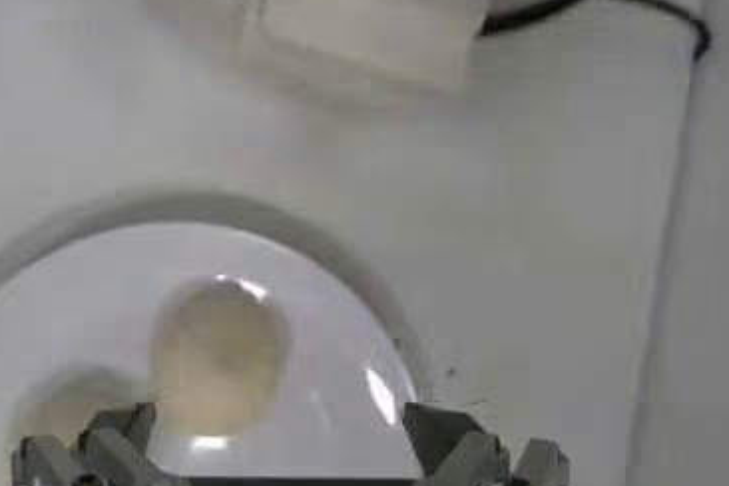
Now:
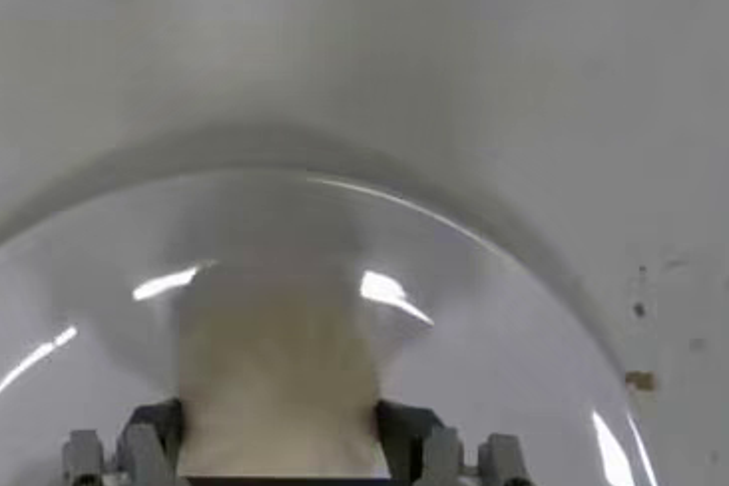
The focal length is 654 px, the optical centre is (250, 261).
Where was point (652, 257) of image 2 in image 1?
[479, 328]
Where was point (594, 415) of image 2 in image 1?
hidden
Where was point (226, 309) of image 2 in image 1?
[207, 299]
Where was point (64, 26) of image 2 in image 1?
[147, 109]
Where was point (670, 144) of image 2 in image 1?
[506, 260]
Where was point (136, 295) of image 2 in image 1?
[156, 279]
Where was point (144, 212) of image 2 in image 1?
[172, 231]
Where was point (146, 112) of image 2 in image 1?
[184, 171]
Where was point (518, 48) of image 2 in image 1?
[421, 180]
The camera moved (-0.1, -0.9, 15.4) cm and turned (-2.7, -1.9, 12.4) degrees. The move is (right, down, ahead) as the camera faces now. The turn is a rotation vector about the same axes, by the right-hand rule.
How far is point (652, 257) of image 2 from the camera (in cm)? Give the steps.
Match in image 1: (479, 328)
Lens distortion: small
Without the rotation = (479, 328) rotated by (2.7, 1.9, -12.4) degrees = (509, 244)
Disparity in x = 509 − 652 = -143 px
Pixels from centre = 509 − 250 = 259 px
Depth = (focal length × move right − pixels from centre × move ahead) ÷ disparity = (654 × (-0.1) − 259 × 15.4) ÷ (-143) = (-65.4 − 3988.6) ÷ (-143) = -4054 ÷ (-143) = 28.3 cm
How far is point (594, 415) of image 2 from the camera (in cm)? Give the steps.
Match in image 1: hidden, so can't triangulate
Depth ≈ 25.6 cm
